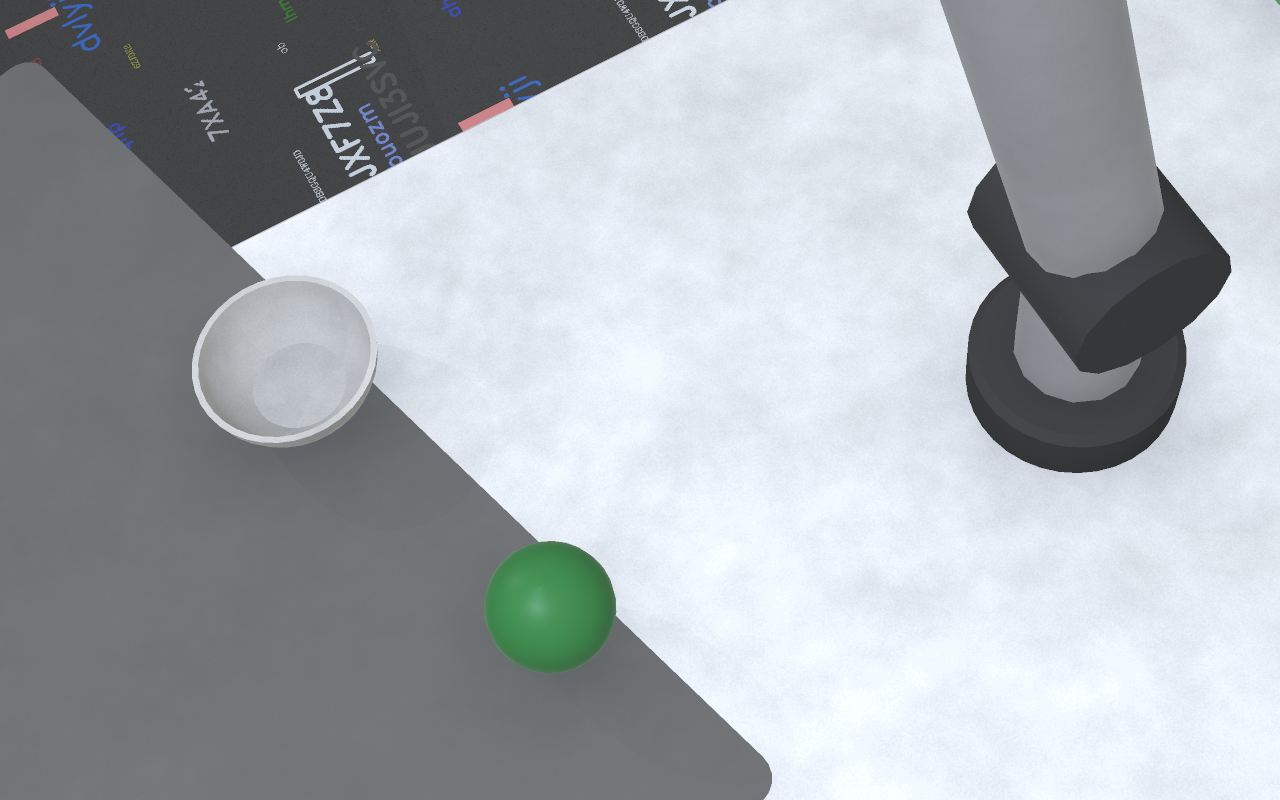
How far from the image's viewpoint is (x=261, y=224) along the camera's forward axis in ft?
7.022

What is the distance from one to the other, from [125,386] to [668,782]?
1.081 feet

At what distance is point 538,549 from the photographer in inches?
34.28

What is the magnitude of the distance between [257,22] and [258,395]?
1374mm

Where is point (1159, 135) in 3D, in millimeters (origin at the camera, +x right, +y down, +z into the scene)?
(250, -128, 988)

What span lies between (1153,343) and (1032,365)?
0.066 m

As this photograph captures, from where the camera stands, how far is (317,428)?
927 mm

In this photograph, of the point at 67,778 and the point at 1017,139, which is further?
the point at 67,778

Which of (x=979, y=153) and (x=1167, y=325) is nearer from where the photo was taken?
(x=1167, y=325)

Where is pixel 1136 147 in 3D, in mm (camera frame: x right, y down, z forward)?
(173, -88, 712)

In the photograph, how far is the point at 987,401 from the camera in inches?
35.46

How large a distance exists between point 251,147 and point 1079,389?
4.791ft

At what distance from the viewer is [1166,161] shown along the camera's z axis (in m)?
0.981

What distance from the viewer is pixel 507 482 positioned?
942mm

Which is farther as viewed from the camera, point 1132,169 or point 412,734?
point 412,734

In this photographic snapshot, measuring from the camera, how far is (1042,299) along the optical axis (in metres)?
0.808

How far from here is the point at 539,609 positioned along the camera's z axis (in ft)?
2.801
